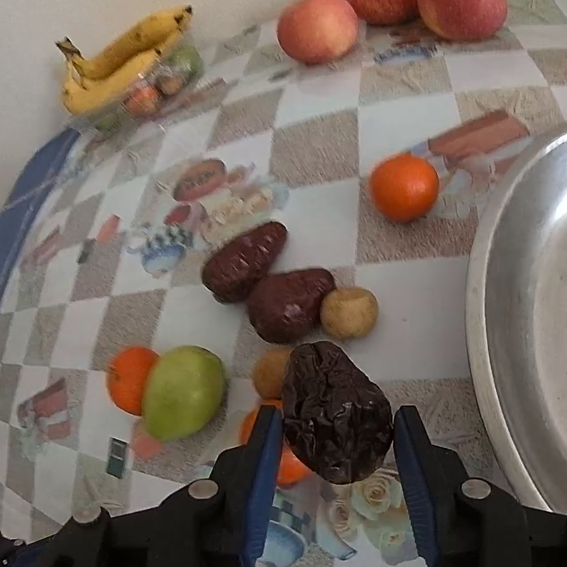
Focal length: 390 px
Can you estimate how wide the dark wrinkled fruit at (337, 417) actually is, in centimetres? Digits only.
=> 4
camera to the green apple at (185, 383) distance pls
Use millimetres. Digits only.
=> 169
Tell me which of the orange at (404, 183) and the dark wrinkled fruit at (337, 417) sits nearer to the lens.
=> dark wrinkled fruit
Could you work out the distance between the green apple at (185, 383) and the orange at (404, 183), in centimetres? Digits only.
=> 14
